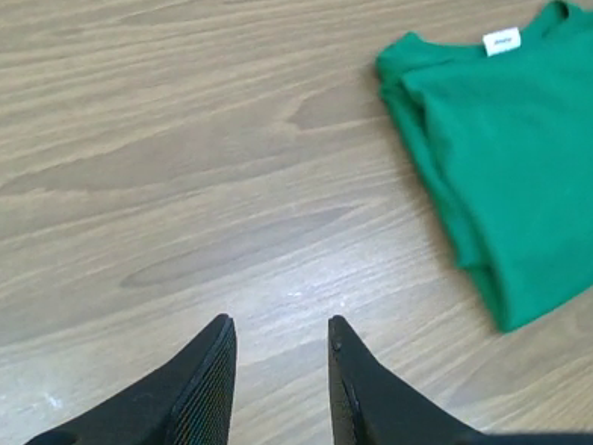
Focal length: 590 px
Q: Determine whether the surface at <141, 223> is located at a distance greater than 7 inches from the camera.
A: yes
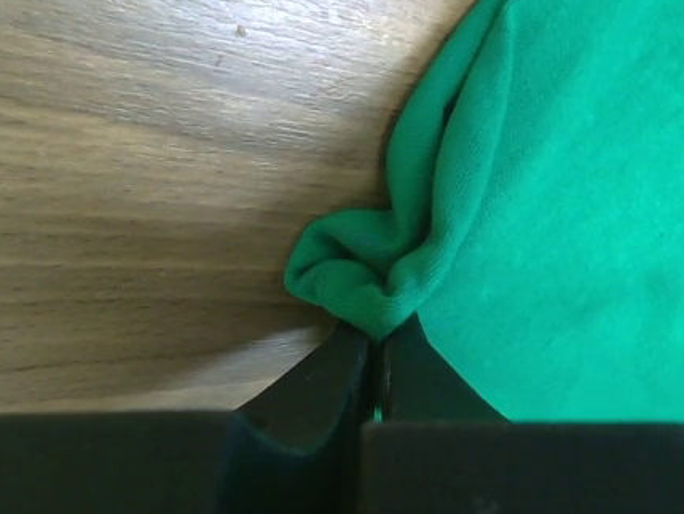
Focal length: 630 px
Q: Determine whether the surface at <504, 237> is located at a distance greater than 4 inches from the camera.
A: yes
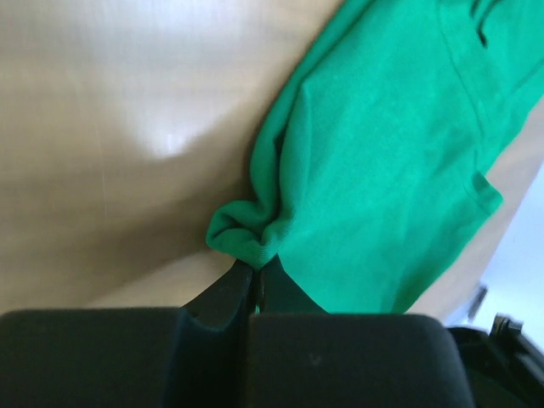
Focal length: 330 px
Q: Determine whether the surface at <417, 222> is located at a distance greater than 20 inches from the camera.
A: no
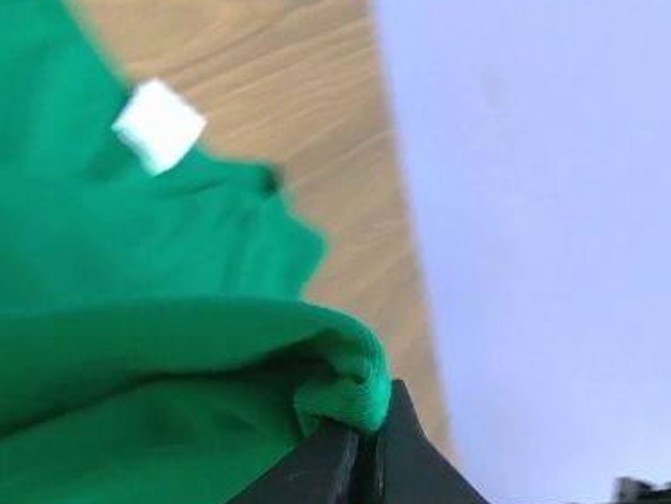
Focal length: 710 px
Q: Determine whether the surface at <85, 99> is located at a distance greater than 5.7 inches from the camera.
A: yes
